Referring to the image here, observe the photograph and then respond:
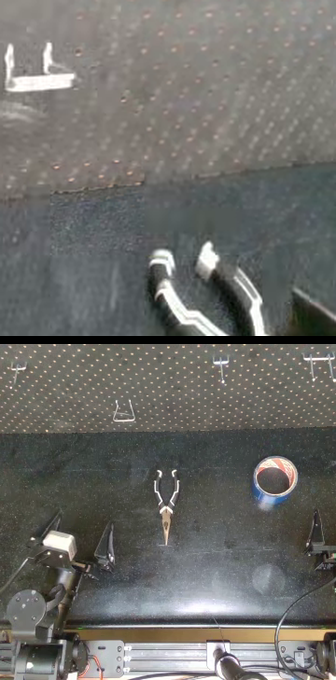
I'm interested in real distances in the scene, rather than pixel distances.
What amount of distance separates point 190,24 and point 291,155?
175 mm

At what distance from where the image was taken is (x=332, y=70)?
1.512 ft

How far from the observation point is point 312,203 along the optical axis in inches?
17.42

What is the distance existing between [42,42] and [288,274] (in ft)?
0.76

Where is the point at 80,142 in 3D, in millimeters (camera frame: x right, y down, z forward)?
(-69, -20, 374)

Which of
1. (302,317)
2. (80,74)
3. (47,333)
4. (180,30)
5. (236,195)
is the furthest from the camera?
(236,195)

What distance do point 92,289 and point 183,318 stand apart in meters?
0.06

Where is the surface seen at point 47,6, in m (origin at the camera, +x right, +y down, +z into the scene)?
(-0.081, -0.111, 0.314)

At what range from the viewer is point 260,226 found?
15.74 inches

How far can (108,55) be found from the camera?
352 millimetres

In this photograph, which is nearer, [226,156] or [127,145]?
[127,145]

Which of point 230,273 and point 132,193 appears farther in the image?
point 132,193

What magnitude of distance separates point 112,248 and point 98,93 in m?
0.12

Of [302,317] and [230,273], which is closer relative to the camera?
[302,317]

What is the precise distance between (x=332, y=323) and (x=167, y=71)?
0.31 metres

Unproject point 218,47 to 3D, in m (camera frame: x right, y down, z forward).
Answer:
(0.038, -0.095, 0.396)

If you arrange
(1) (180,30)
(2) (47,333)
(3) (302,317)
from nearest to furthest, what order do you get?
(3) (302,317)
(2) (47,333)
(1) (180,30)

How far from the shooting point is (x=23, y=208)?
360 mm

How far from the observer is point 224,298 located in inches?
12.77

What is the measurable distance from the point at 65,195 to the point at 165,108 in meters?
0.11

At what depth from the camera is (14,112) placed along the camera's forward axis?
337 millimetres

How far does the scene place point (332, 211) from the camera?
0.44 metres

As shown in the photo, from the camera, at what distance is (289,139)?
1.563 ft
